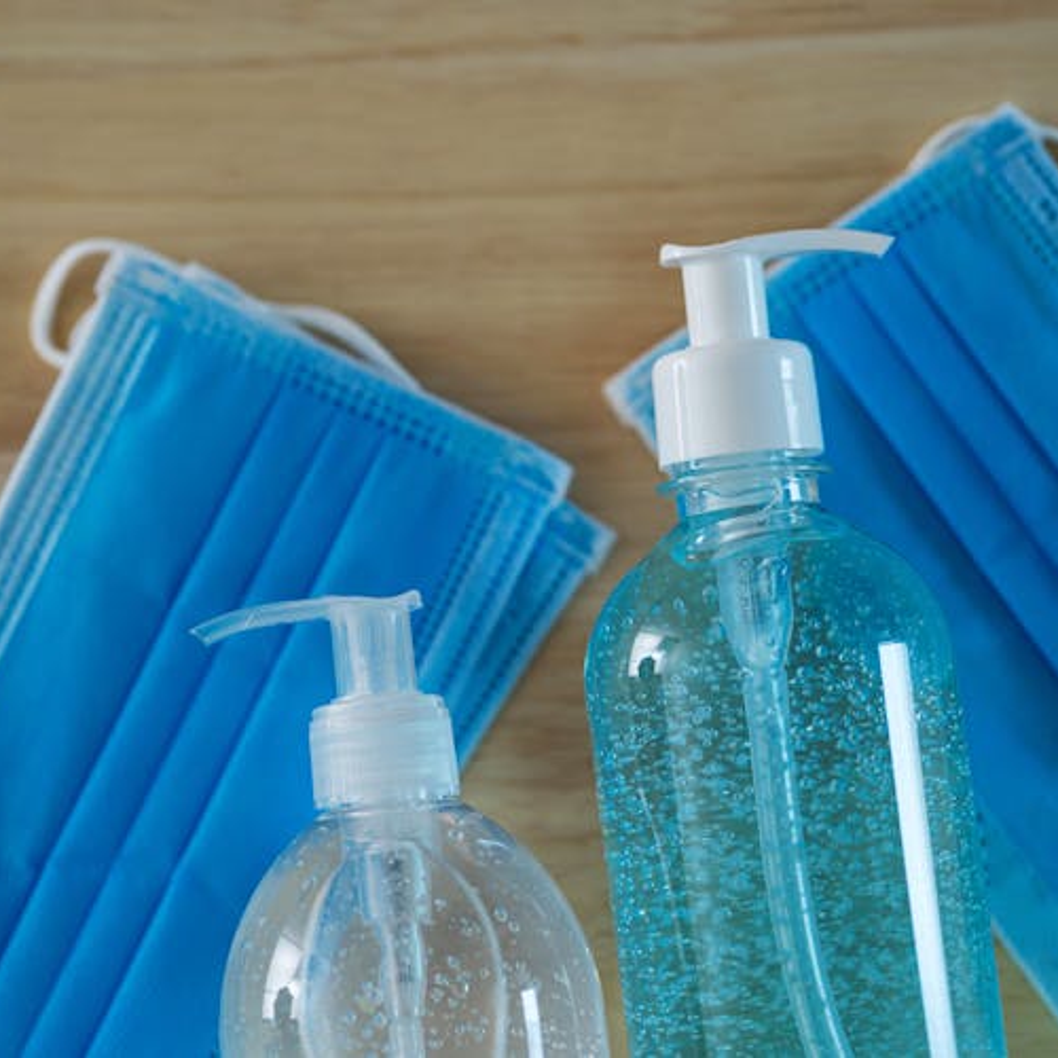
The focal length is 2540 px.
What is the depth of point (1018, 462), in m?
0.495
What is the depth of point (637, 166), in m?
0.507
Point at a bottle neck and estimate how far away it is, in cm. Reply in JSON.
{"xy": [743, 483], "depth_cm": 45.6}
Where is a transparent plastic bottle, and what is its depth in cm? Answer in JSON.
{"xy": [783, 741], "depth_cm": 45.1}
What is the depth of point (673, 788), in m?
0.461
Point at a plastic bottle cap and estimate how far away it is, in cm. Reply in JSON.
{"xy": [367, 703], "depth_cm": 45.0}
